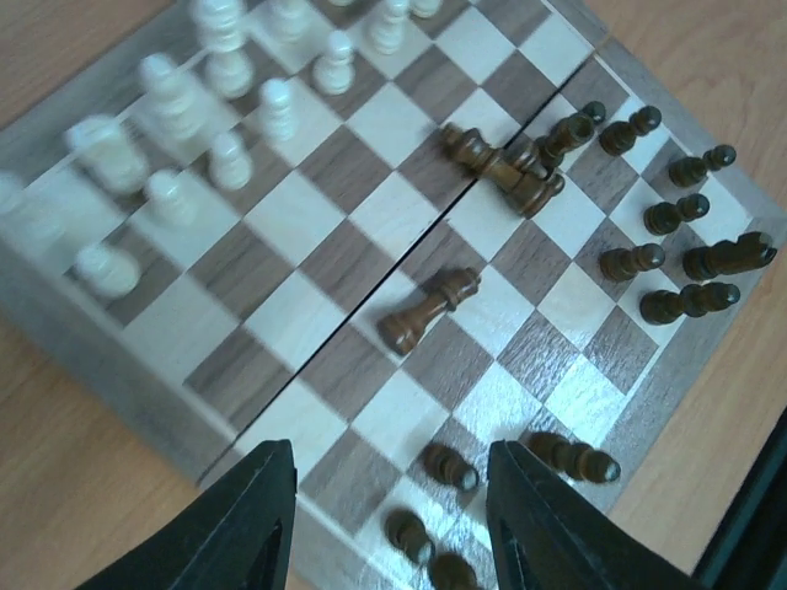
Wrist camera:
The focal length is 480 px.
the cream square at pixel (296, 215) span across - 1.2 inches
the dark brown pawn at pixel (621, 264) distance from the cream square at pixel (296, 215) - 5.7 inches
